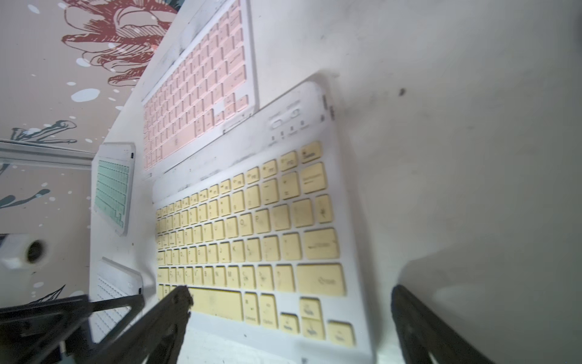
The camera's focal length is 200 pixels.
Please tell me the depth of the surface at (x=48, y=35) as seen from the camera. 31.5 centimeters
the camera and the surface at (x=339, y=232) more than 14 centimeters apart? no
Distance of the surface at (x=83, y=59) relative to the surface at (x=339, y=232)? 51.2 centimeters
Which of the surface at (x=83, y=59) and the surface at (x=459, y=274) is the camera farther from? the surface at (x=83, y=59)
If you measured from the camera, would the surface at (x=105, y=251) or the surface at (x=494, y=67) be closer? the surface at (x=494, y=67)
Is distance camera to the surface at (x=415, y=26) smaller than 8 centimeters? no
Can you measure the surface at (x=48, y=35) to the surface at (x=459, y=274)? 55.6 centimeters
